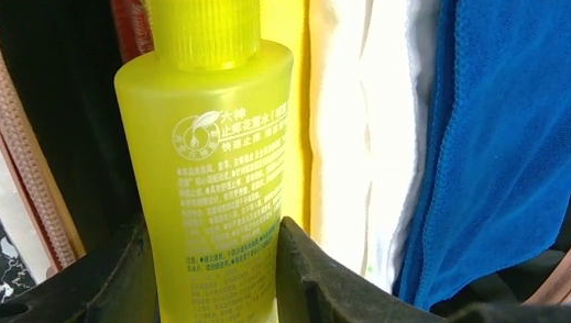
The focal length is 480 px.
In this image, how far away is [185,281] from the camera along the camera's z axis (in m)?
0.120

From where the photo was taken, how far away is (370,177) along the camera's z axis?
204 millimetres

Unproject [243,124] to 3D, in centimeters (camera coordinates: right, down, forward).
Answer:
(-0.9, -0.8, 10.2)

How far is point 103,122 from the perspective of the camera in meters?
0.179

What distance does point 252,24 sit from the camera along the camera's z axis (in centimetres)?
10.1

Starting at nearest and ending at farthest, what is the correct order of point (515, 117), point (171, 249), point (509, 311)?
point (509, 311) < point (171, 249) < point (515, 117)

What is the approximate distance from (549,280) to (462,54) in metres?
0.321

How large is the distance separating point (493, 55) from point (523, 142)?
9.0 centimetres

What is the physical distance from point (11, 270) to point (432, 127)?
0.709 feet

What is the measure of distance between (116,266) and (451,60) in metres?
0.145

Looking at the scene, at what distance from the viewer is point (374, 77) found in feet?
0.588

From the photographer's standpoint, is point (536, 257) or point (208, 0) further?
point (536, 257)

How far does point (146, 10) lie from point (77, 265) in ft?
0.290

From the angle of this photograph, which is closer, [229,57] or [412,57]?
[229,57]

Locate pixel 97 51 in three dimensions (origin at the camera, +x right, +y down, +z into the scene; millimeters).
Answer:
(-71, -42, 172)

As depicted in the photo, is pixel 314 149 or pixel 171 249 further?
pixel 314 149

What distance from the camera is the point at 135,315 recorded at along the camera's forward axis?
9.3 cm

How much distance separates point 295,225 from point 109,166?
91 millimetres

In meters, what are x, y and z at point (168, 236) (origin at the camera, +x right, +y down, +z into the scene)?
(-0.029, 0.019, 0.114)

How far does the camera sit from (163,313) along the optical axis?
130mm

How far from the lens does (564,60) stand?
0.242m

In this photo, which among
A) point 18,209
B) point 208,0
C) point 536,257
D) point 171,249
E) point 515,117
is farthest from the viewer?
point 536,257

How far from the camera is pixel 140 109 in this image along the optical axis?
99 mm
